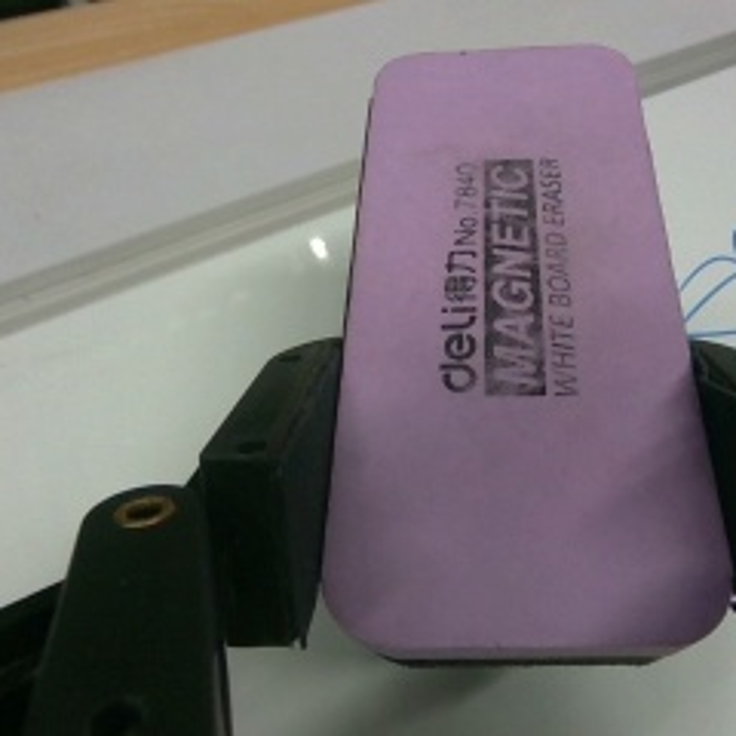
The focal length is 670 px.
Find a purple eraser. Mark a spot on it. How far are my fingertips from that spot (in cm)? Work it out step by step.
Where the fingertips would meet: at (508, 406), depth ≈ 11.2 cm
Purple eraser: at (525, 544), depth ≈ 7.8 cm
Ahead = object depth - fingertip depth = 7.8 - 11.2 = -3.4 cm
Right of the fingertips ≈ -0.1 cm
Down from the fingertips ≈ 1.4 cm
Total distance = √(ahead² + right² + down²) = √((-3.4)² + (-0.1)² + 1.4²) = 3.7 cm
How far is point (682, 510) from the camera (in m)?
0.08
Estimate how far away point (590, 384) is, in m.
0.09
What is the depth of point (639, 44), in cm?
28.3
